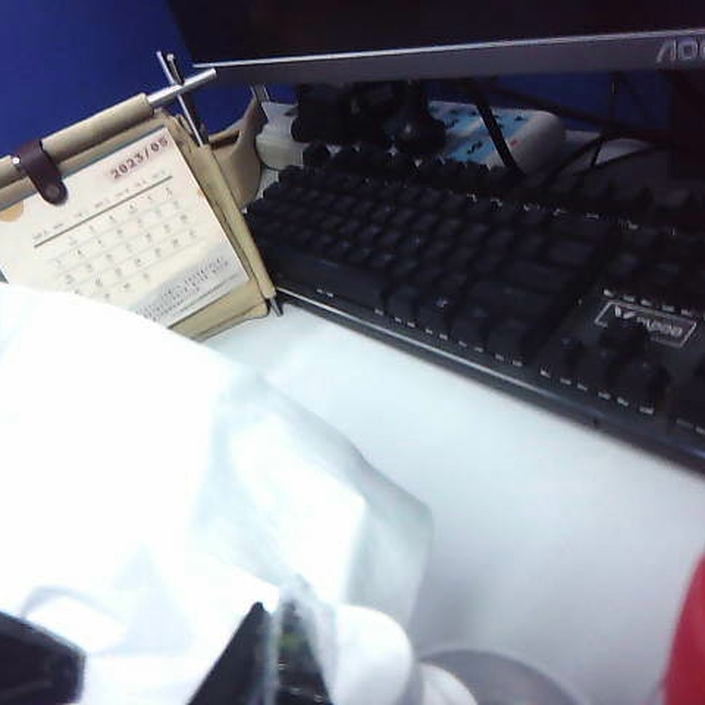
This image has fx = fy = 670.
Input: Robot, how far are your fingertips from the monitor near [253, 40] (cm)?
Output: 38.2 cm
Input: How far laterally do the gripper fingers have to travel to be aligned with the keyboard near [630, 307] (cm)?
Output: 14.5 cm to the right
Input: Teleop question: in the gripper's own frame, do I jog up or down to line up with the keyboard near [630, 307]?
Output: down
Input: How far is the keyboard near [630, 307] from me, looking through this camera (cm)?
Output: 31.8 cm
